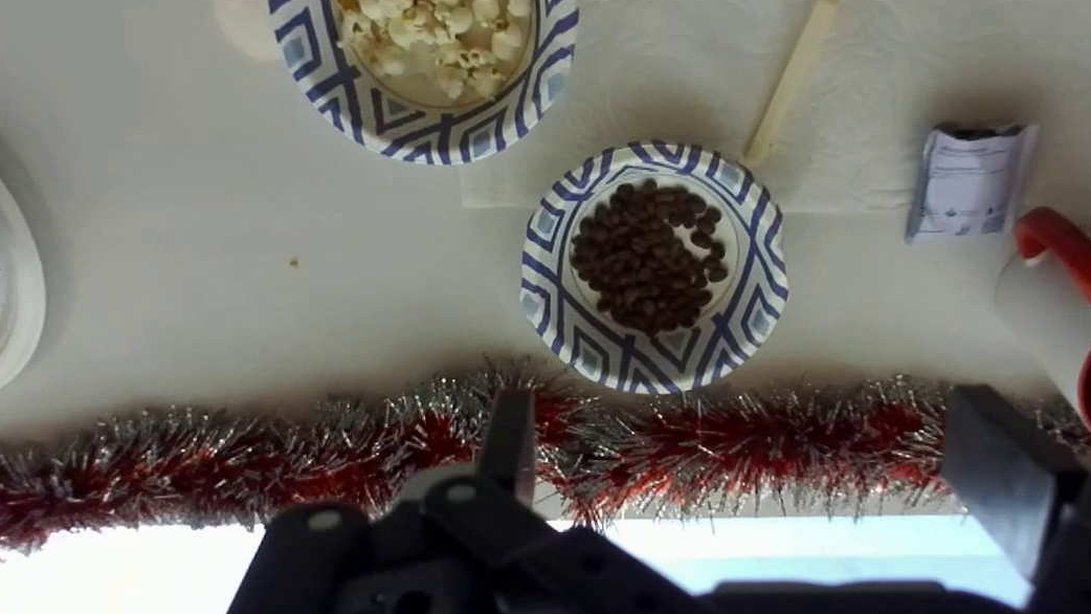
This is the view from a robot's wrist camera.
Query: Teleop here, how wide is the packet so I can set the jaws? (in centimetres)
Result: around 6.1 cm
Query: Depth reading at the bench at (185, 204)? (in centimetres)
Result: around 45.5 cm
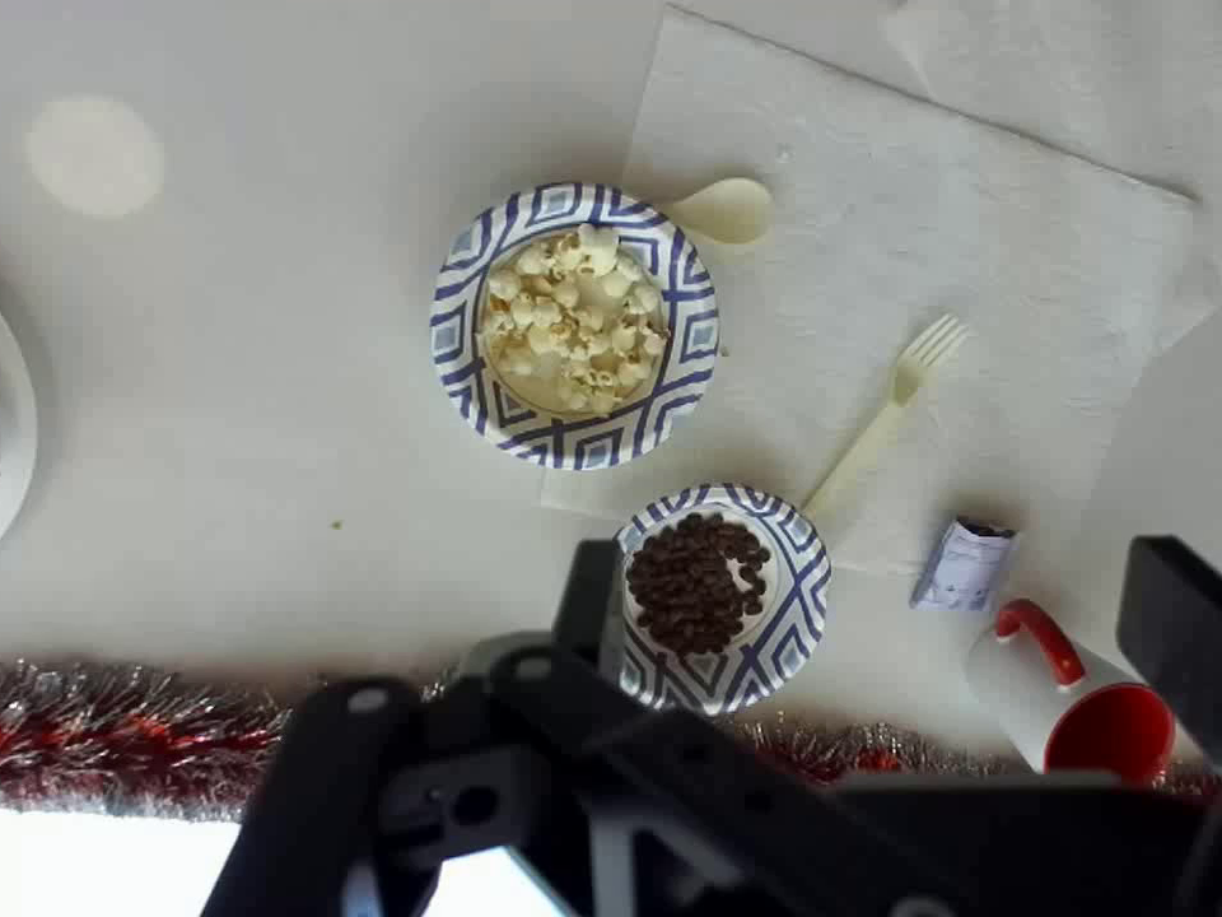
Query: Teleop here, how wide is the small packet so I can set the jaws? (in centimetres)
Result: around 5.0 cm
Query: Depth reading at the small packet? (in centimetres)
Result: around 60.5 cm
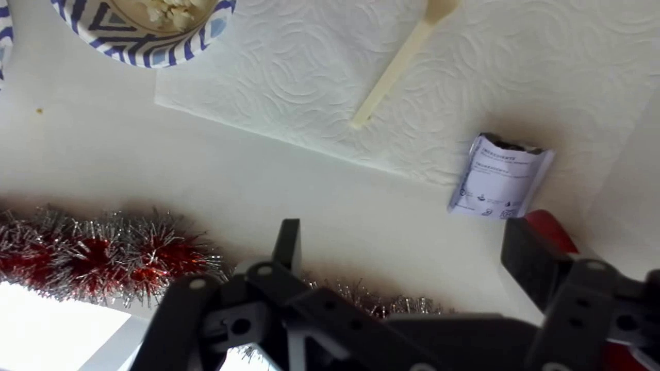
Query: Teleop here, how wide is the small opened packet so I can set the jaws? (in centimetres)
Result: around 5.8 cm
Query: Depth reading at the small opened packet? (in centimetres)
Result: around 28.6 cm
